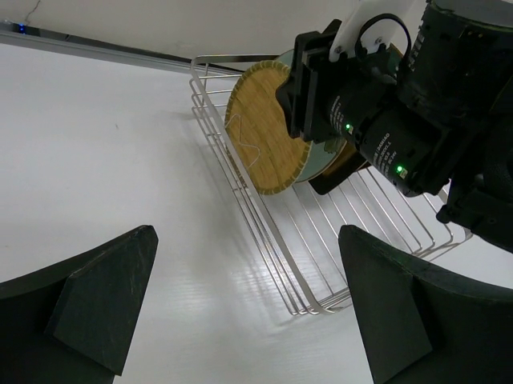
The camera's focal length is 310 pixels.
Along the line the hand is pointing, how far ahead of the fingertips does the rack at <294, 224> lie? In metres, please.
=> Roughly 0.194m.
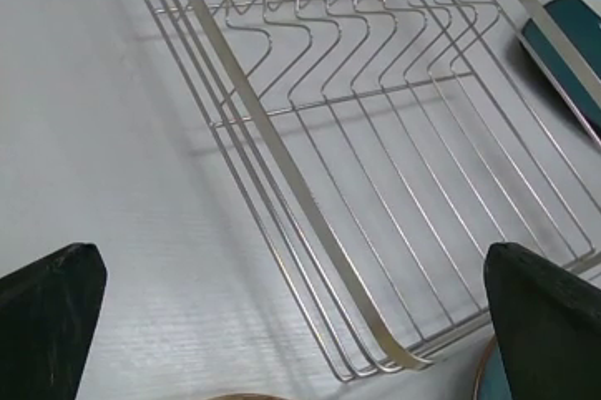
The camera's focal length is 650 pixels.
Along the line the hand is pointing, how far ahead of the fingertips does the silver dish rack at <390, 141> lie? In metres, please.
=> Roughly 0.290m.
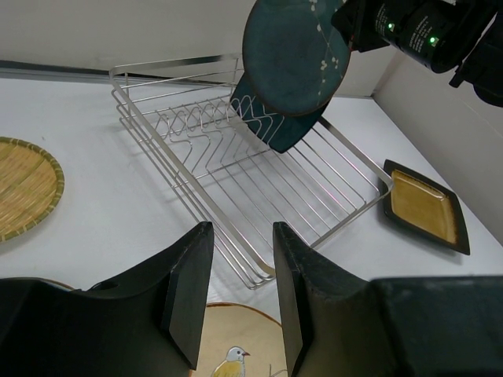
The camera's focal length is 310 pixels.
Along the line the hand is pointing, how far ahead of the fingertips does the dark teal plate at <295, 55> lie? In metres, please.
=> Roughly 0.381m.
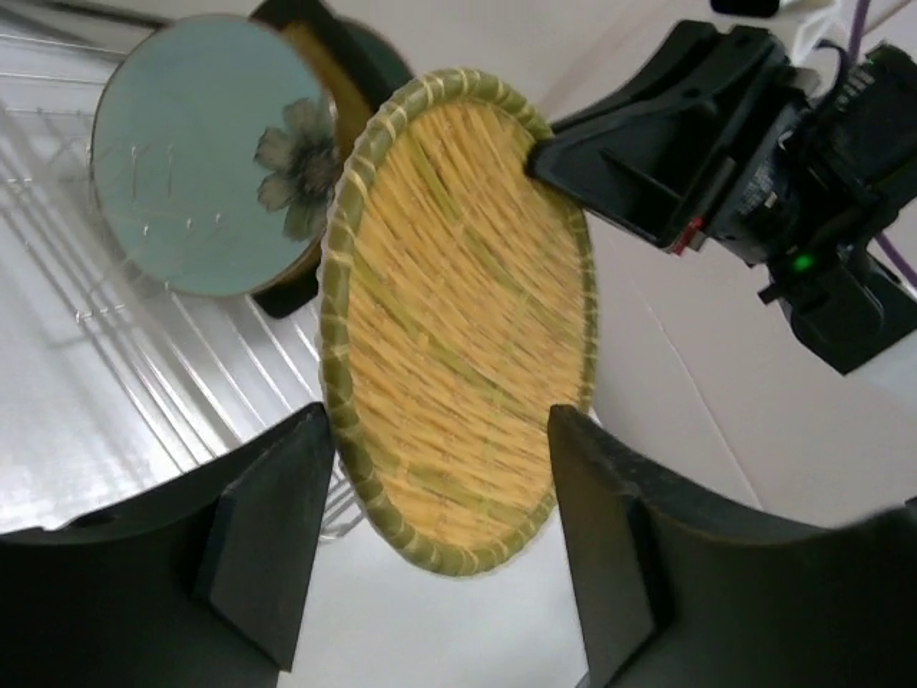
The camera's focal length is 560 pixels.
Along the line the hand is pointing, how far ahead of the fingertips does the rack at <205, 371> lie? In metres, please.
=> Roughly 0.182m.
